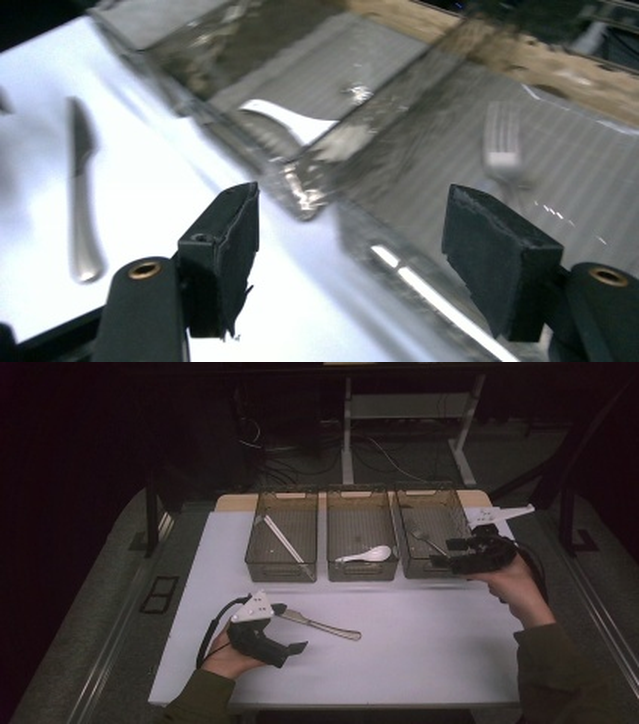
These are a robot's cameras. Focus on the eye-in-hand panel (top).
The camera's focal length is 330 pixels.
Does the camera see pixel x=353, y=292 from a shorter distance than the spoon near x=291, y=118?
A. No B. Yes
B
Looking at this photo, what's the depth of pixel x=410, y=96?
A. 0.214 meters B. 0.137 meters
A
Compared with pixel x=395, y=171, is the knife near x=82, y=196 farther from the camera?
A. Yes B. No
A
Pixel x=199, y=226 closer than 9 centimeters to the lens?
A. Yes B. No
A
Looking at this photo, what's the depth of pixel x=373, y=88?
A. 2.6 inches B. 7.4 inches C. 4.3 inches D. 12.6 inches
D
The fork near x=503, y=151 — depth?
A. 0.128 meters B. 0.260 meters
B
